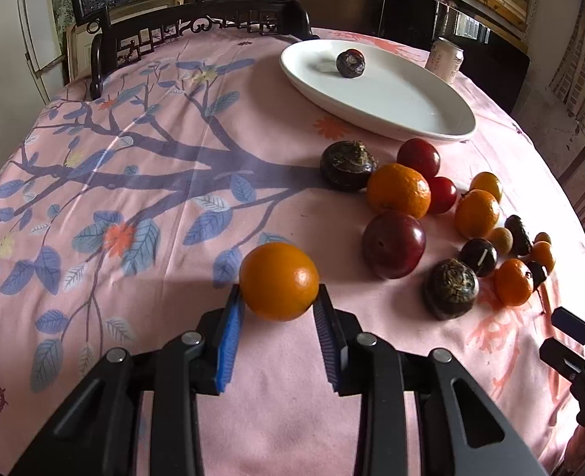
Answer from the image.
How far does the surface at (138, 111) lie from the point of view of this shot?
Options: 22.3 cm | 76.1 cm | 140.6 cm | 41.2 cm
22.3 cm
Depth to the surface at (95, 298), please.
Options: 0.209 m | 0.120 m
0.120 m
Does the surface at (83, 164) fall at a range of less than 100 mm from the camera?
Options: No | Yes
No
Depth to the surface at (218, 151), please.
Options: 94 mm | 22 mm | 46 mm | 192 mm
192 mm
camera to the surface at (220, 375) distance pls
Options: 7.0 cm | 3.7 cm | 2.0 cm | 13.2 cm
7.0 cm
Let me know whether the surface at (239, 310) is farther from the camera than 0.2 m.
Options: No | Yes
No
